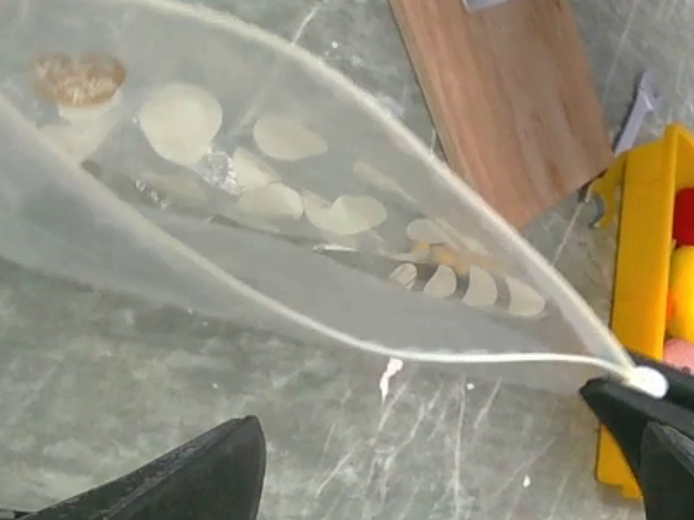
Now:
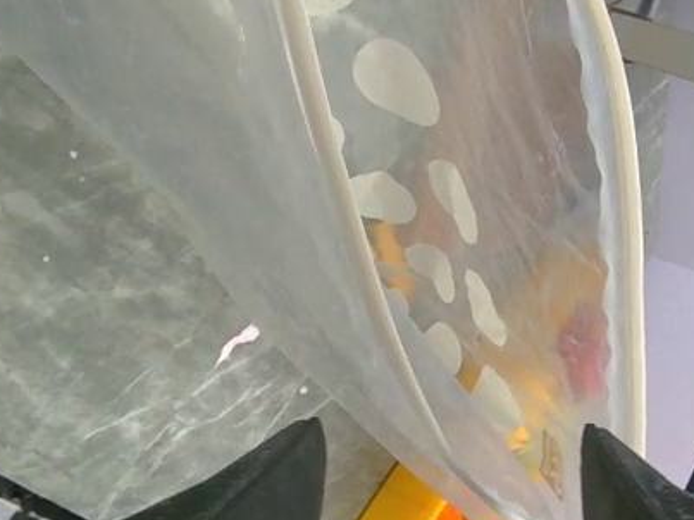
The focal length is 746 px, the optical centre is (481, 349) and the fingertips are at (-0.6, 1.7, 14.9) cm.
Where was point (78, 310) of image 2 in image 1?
[257, 409]
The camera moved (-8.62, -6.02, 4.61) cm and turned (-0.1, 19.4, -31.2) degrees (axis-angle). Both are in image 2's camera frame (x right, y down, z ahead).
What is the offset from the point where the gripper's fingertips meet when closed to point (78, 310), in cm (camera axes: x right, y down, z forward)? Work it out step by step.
Match in image 1: (257, 409)
Lens distortion: small
Without the rotation = (257, 409) rotated by (0.1, -19.4, 31.2) degrees = (-47, 195)
Disparity in x = -47 - 78 = -125 px
Pixels from centre = -47 - 481 = -528 px
Depth = (focal length × move right - pixels from centre × move ahead) / disparity = (746 × (-8.62) - (-528) × 4.61) / (-125) = (-6430.52 - (-2434.08)) / (-125) = -3996.44 / (-125) = 32.0 cm
Right of the camera ≈ -17.5 cm
Down from the camera ≈ -1.7 cm
Offset = (right, down, depth) - fingertips = (-17.5, -1.7, 32.0) - (-0.6, 1.7, 14.9) = (-16.9, -3.4, 17.1) cm
Between the fingers? no
